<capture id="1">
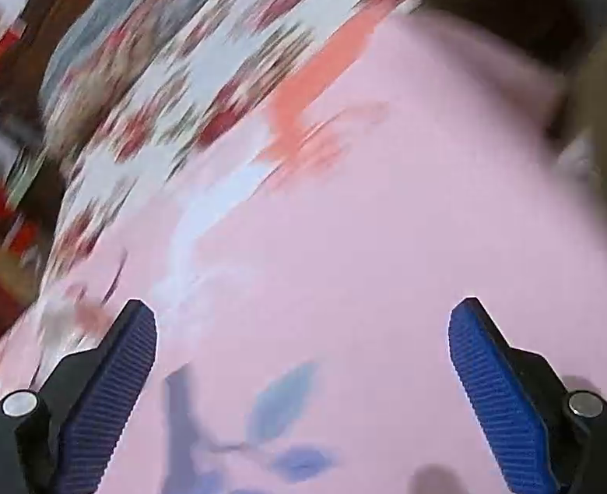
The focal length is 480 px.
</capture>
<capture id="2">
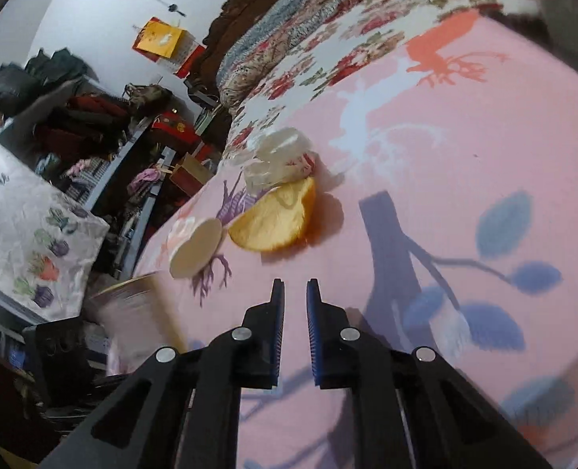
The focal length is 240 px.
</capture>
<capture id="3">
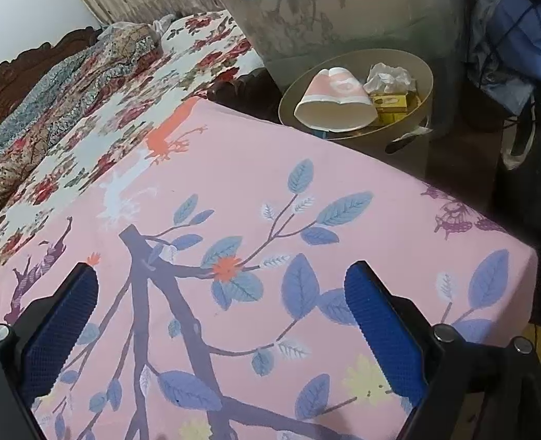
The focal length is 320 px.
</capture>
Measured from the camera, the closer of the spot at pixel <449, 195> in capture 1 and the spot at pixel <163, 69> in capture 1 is the spot at pixel <449, 195> in capture 1.
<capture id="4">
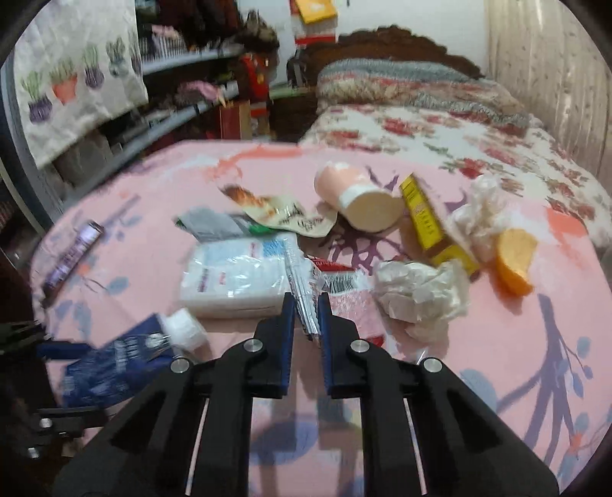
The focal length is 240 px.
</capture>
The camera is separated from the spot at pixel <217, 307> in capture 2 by 24.4 cm.
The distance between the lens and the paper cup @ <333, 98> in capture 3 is 34.1 cm.
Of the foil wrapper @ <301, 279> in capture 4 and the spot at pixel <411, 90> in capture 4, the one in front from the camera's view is the foil wrapper @ <301, 279> in capture 4.
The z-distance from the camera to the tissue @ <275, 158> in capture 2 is 17.2 cm.
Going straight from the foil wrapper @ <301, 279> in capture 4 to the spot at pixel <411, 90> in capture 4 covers 144.2 cm.
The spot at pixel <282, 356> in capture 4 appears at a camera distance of 7.5 cm.
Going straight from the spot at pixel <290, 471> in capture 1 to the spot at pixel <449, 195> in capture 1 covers 14.1 cm.
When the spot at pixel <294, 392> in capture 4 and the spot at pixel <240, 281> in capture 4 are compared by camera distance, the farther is the spot at pixel <240, 281> in capture 4.
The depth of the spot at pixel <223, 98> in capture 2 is 119.1 cm.
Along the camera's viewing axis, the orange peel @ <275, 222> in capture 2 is 16.3 cm out.
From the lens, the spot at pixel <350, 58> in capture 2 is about 48.2 cm away.
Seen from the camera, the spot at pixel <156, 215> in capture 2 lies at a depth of 150.8 cm.
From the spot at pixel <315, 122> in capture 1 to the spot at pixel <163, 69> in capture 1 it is 96.9 cm.
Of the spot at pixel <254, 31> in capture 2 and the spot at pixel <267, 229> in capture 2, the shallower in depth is the spot at pixel <267, 229> in capture 2.
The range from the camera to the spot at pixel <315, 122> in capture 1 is 34.4 cm.
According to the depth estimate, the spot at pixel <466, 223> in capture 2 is 10.8 cm from the camera.
